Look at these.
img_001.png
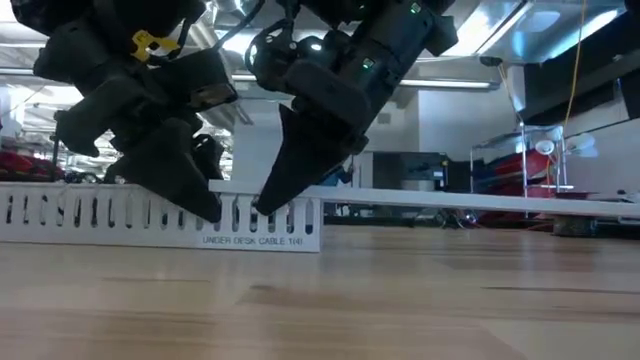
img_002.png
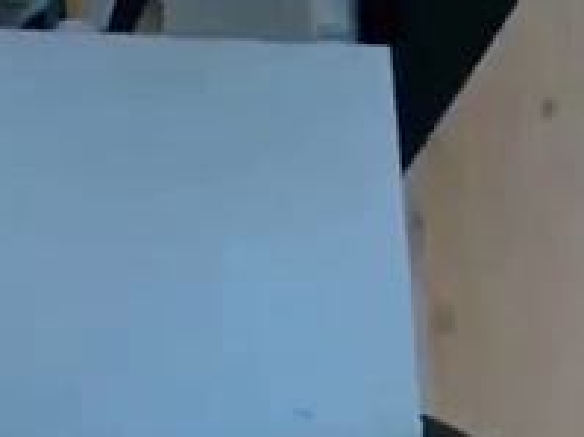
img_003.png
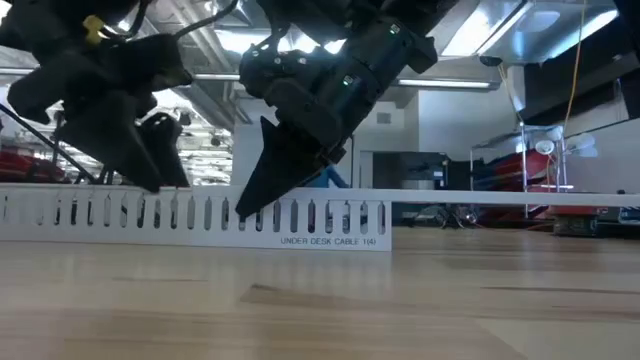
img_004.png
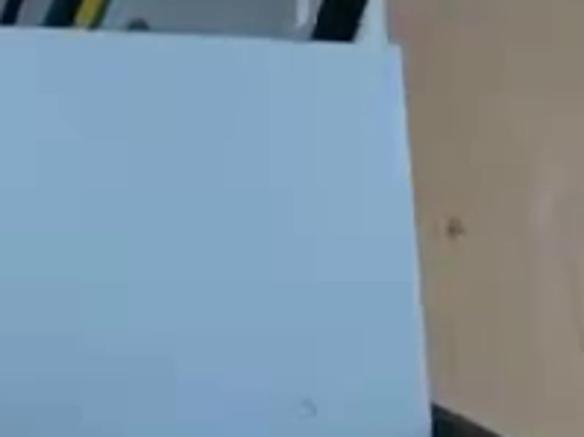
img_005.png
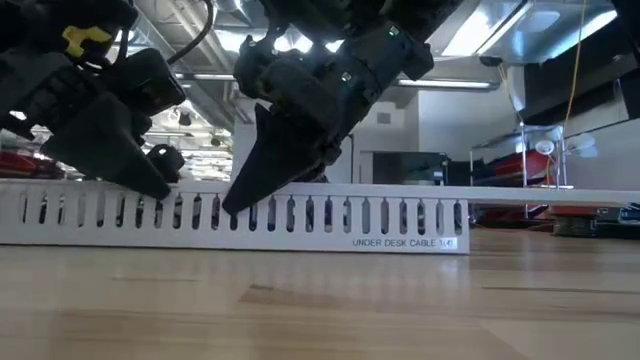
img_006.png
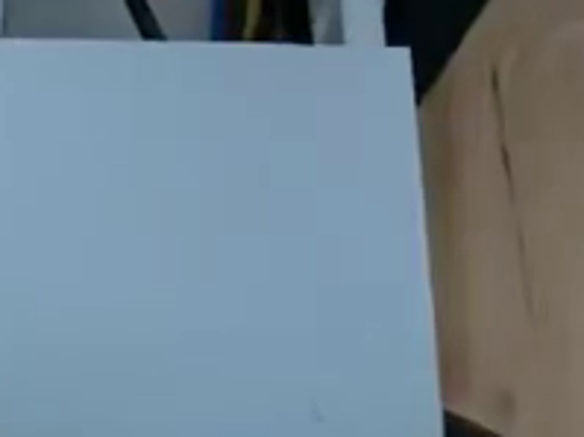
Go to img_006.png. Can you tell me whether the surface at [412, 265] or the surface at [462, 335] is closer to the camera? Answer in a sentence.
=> Comparing the surface at [412, 265] and the surface at [462, 335], the smaller distance from the camera belongs to the surface at [412, 265].
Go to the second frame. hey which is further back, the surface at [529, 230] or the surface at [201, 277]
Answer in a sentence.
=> Comparing the surface at [529, 230] with the surface at [201, 277], the object at greater depth is the surface at [529, 230].
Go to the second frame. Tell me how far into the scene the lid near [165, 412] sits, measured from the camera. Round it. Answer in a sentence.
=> The distance from the camera to the lid near [165, 412] comes out to 8 cm.
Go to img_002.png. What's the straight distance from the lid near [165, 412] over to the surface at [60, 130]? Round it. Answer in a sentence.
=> The 3D distance between the lid near [165, 412] and the surface at [60, 130] comes to 3 cm.
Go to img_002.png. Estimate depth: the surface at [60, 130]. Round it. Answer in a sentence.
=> The distance from the camera to the surface at [60, 130] is 9 cm.
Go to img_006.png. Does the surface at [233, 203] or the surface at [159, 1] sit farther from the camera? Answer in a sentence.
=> Of the surface at [233, 203] and the surface at [159, 1], the camera is farther from the surface at [159, 1].
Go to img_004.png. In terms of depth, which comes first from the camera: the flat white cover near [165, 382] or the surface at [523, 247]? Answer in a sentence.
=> Measured from the camera, the closer of the flat white cover near [165, 382] and the surface at [523, 247] is the flat white cover near [165, 382].
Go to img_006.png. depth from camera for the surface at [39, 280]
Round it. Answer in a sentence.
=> In camera coordinates, the surface at [39, 280] has a depth of 9 cm.
